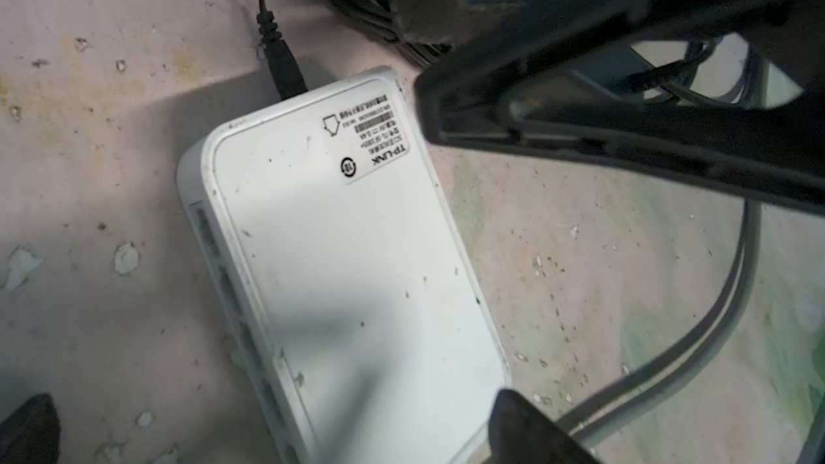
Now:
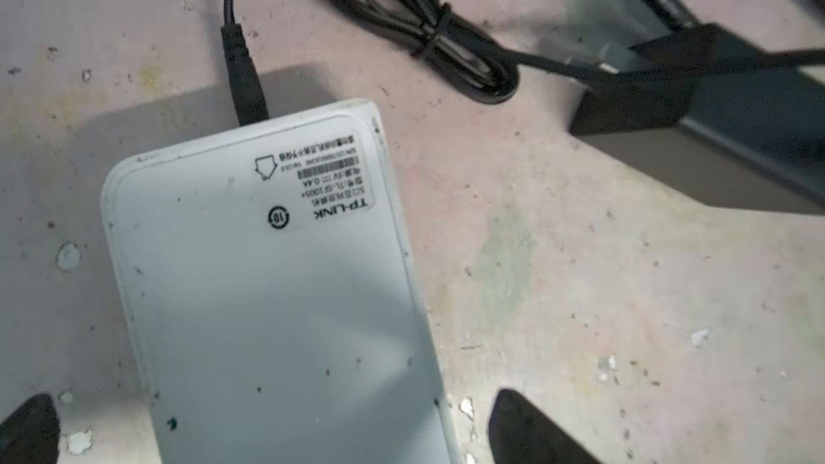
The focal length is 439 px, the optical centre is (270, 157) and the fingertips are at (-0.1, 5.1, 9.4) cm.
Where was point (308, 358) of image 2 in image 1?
[391, 285]
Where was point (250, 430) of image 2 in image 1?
[362, 364]
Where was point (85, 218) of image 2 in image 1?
[139, 214]
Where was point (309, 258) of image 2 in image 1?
[375, 199]
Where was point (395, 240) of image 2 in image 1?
[428, 175]
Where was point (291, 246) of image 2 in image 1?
[360, 190]
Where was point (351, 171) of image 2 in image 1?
[390, 123]
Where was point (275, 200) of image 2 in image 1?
[343, 152]
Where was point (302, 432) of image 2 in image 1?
[400, 352]
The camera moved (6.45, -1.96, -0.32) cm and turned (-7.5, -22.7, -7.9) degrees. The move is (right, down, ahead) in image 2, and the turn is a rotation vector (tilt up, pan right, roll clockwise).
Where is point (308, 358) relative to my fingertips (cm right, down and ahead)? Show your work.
In image 1: (391, 285)
Lens distortion: small
With the camera's turn undone = (391, 285) rotated by (7.5, 22.7, 7.9) degrees = (584, 275)
Shift in x = 584 - 308 = 276 px
Pixels from centre = 584 - 270 = 314 px
Depth = (focal length · move right - pixels from centre · move ahead) / shift = (439 · 6.45 - 314 · (-0.32)) / 276 = (2831.55 - (-100.48)) / 276 = 2932.03 / 276 = 10.6 cm
Right of the camera ≈ 0.9 cm
Down from the camera ≈ 4.5 cm
From the fingertips = (right, down, depth) - fingertips = (0.9, 4.5, 10.6) - (-0.1, 5.1, 9.4) = (1.0, -0.6, 1.2) cm
Between the fingers? maybe
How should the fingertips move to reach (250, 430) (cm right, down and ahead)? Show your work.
In image 1: (362, 364)
Lens distortion: small
With the camera's turn undone = (362, 364) rotated by (7.5, 22.7, 7.9) degrees = (528, 349)
Shift in x = 528 - 250 = 278 px
Pixels from centre = 528 - 270 = 258 px
Depth = (focal length · move right - pixels from centre · move ahead) / shift = (439 · 6.45 - 258 · (-0.32)) / 278 = (2831.55 - (-82.56)) / 278 = 2914.11 / 278 = 10.5 cm
Right of the camera ≈ -0.5 cm
Down from the camera ≈ 6.1 cm
From the fingertips = (right, down, depth) - fingertips = (-0.5, 6.1, 10.5) - (-0.1, 5.1, 9.4) = (-0.4, 1.0, 1.1) cm
Between the fingers? maybe
